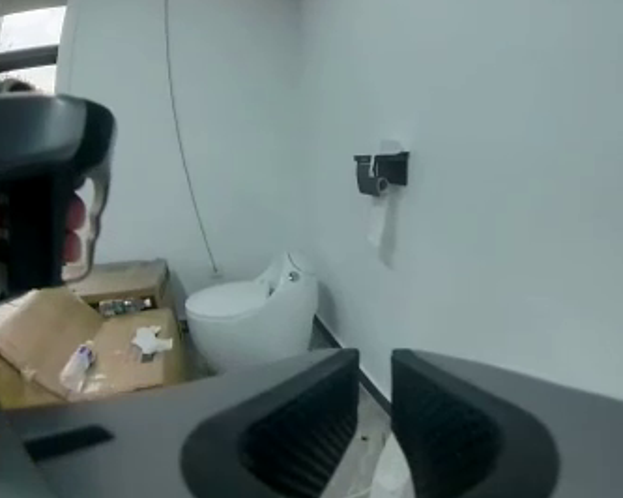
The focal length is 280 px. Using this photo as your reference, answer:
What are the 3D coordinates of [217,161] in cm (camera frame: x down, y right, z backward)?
(-51.2, -57.9, -165.6)

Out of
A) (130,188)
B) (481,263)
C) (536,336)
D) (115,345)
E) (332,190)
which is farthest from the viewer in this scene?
(130,188)

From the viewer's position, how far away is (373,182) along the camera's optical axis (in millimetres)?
837

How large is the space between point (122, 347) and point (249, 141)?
127.8 centimetres

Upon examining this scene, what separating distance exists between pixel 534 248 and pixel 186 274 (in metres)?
1.804

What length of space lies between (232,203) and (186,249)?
16.07 inches

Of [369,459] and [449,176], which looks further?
[369,459]

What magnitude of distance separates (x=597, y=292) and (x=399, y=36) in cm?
89.9

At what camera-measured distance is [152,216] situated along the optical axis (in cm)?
162.7

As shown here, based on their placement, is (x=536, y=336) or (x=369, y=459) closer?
(x=536, y=336)

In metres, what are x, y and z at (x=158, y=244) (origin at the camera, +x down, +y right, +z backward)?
(-0.011, -0.937, -1.675)

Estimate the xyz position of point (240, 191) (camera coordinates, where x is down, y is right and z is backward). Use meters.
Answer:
(-0.346, -0.447, -1.736)

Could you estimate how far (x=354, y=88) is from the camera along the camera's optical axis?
102.2 cm

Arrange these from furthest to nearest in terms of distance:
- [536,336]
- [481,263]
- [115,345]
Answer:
1. [115,345]
2. [481,263]
3. [536,336]

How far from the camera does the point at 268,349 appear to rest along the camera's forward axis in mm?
1323

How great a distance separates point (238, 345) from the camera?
1.297m

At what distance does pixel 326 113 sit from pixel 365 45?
0.423 meters

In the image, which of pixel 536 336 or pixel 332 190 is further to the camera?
pixel 332 190

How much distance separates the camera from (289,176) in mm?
1793

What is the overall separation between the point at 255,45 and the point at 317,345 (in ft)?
6.215

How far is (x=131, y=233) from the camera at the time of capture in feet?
5.292

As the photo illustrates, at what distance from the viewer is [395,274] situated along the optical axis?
0.963 m

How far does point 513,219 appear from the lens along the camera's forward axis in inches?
19.81
